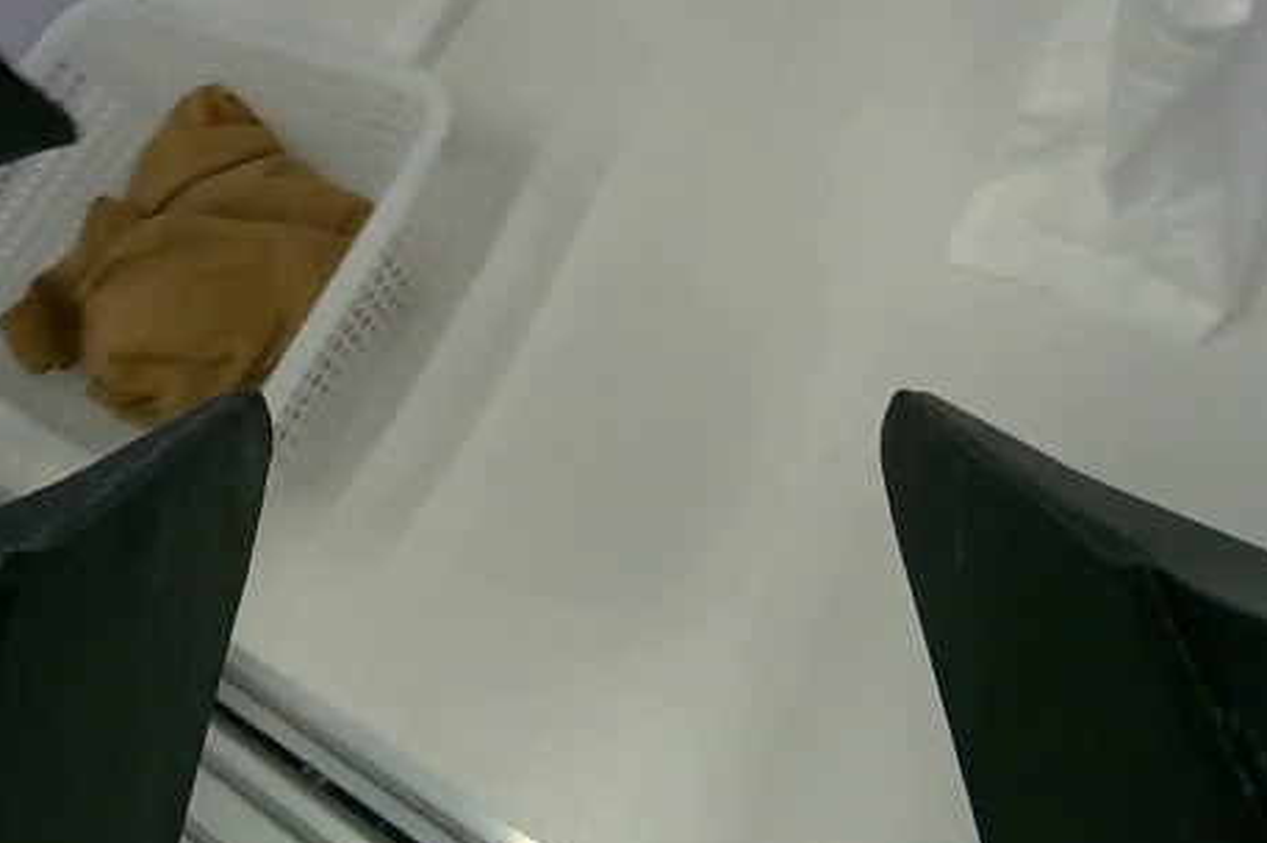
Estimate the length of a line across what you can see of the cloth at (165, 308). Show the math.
True size ≈ 18.4 cm
Opposite edges: (96, 396), (287, 154)
Apparent size = √((287 - 96)² + (396 - 154)²) = 308 px
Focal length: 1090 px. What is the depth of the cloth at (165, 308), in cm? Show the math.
Depth = focal length · true size / apparent size = 1090 · 18.4 / 308 = 65.1 cm
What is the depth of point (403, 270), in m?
0.600
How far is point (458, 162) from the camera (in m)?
0.679
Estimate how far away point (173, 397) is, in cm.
62.1
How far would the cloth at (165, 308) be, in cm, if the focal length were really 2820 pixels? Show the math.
Depth = focal length · true size / apparent size = 2820 · 18.4 / 308 = 168.5 cm
